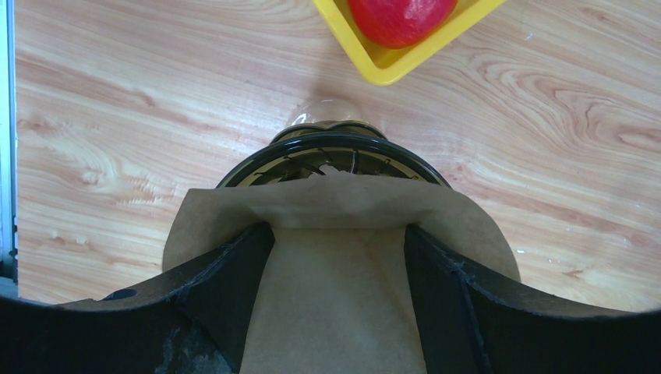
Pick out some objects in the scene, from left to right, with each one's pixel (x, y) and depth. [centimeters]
1. yellow plastic tray: [378, 65]; 25.7 cm
2. red fruit: [392, 24]; 23.0 cm

